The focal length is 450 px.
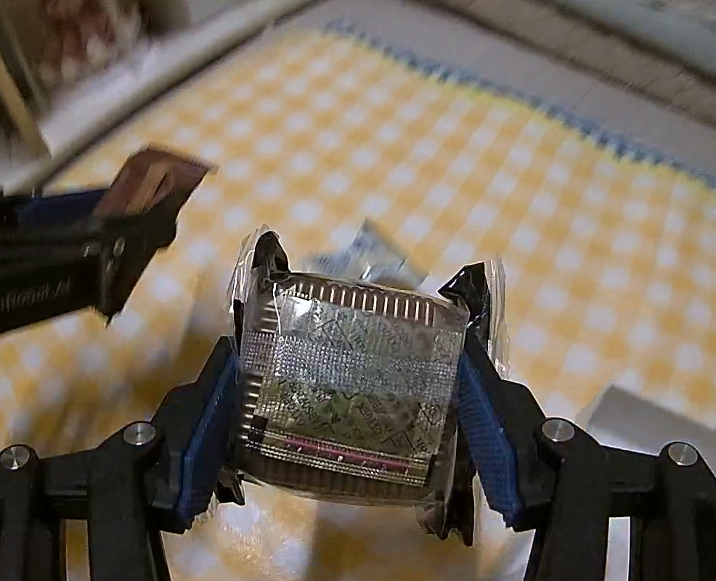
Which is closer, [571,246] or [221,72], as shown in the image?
[571,246]

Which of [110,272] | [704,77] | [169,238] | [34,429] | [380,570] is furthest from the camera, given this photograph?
[704,77]

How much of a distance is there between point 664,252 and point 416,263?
0.19 meters

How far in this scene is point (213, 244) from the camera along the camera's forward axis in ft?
1.01

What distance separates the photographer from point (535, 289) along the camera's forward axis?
277 millimetres

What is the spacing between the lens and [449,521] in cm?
11.4

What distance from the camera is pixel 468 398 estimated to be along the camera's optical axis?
3.92 inches

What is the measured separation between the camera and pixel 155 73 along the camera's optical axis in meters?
0.43

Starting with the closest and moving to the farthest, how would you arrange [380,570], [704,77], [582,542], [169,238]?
[582,542]
[169,238]
[380,570]
[704,77]

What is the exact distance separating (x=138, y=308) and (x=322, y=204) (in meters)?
0.15

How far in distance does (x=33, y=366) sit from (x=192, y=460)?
27.8cm

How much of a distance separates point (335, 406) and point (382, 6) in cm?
61.1

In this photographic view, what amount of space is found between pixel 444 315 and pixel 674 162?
1.222ft

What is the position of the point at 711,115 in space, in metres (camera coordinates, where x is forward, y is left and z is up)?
(0.374, -0.424, 0.187)

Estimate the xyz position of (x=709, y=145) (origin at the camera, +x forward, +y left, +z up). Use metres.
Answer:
(0.362, -0.396, 0.143)

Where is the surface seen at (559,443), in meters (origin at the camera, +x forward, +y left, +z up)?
(0.074, -0.037, -0.030)

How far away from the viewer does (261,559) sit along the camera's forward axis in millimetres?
199

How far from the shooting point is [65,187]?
34.2cm

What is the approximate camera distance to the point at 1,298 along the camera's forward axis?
0.289 feet

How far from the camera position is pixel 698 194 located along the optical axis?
0.960 feet

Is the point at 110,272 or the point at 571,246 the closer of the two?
the point at 110,272

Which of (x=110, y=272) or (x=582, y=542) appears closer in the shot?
(x=582, y=542)
